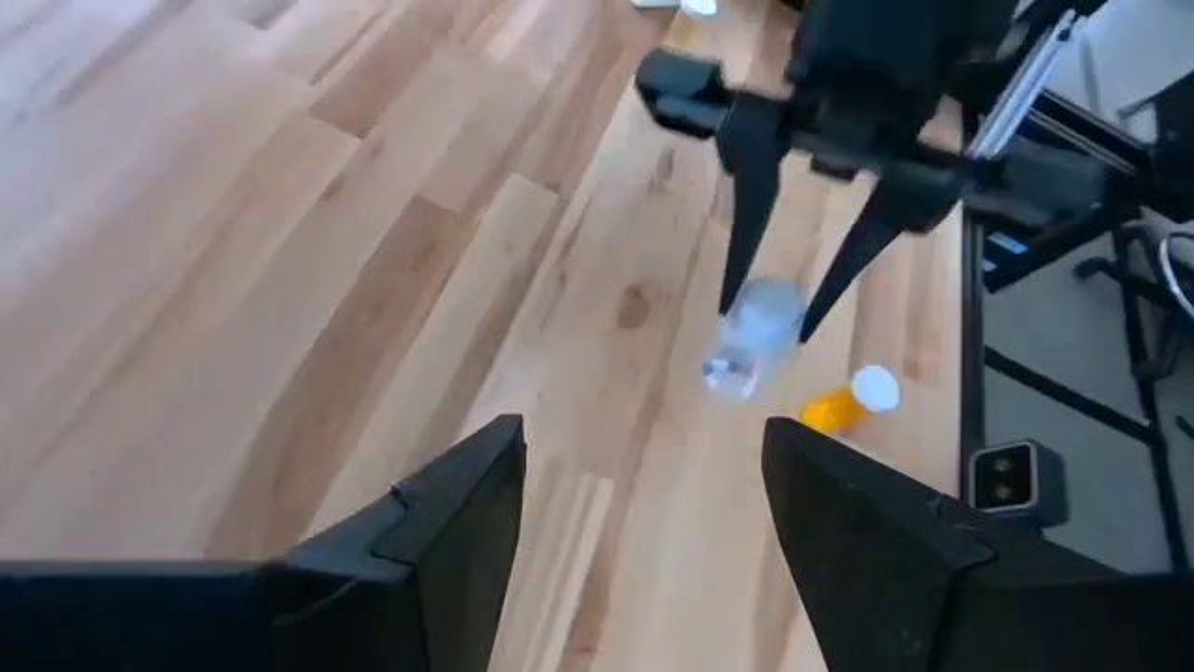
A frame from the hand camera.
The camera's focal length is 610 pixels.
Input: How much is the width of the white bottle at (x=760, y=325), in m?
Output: About 0.039 m, judging by the image.
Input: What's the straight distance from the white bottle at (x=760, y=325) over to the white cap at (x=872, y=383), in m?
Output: About 0.092 m, straight-line.
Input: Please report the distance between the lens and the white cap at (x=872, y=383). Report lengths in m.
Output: Its depth is about 0.340 m.
